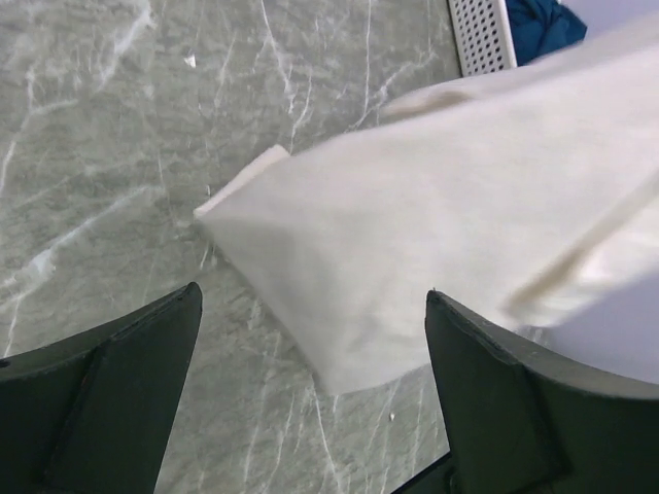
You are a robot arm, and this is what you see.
Measured from the camera, point column 553, row 457 is 2.5 inches away.
Point column 53, row 267 is farther from the camera than point column 99, row 462 by 6.2 inches.
Point column 141, row 218 is at a depth of 11.0 inches.
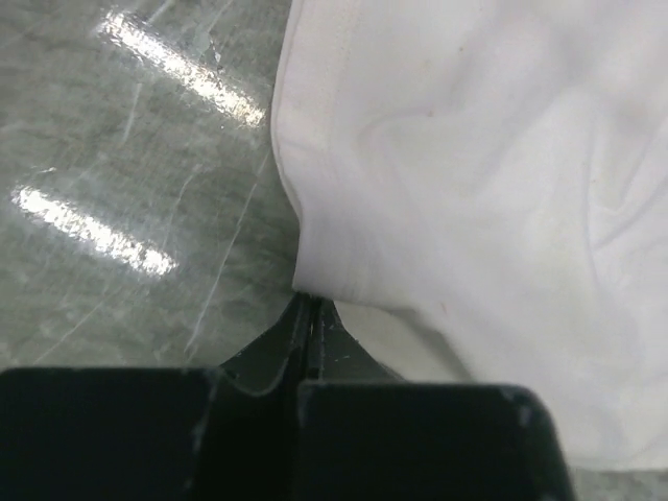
Measured from the camera, point column 189, row 446 is 1.3 inches away.
Point column 400, row 362 is farther from the camera than point column 231, row 80 by 1.5 inches.
Point column 571, row 164 is at a depth of 7.2 inches.
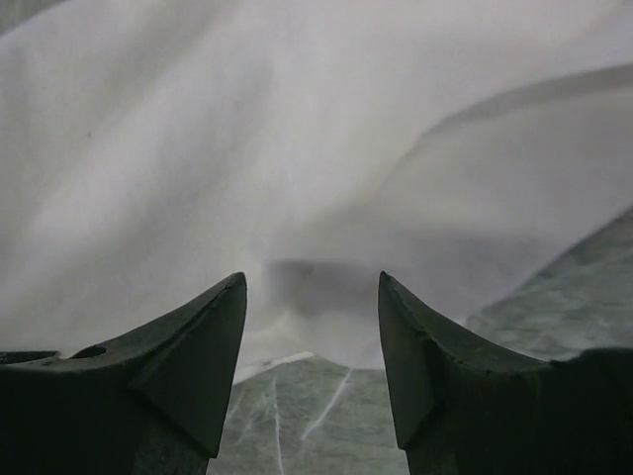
Measured from the camera, point column 297, row 358 is 9.2 inches away.
Point column 414, row 206 is farther from the camera than point column 180, row 342 by 4.2 inches.
Point column 617, row 403 is at a depth of 1.2 inches.
